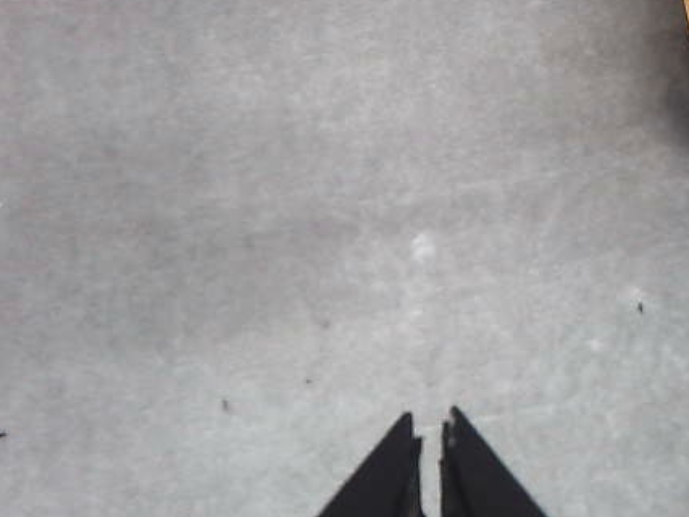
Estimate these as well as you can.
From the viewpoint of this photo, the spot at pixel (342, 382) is 25.4 cm away.
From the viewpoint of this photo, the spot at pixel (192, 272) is 26.1 cm away.
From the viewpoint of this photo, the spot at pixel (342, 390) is 25.4 cm away.
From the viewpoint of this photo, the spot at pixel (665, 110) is 25.7 cm away.
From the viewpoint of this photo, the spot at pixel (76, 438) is 25.8 cm away.
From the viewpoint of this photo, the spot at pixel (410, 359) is 25.4 cm away.
